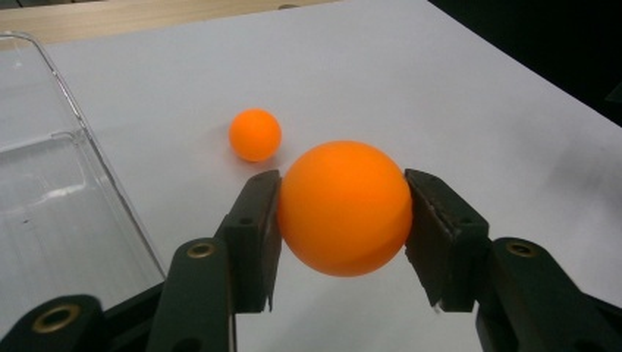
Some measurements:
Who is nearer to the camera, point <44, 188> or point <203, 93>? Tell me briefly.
Point <44, 188> sits closer.

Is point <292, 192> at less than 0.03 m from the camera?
no

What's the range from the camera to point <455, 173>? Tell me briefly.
Depth: 0.302 m.

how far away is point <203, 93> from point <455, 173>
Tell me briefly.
The distance is about 0.246 m.

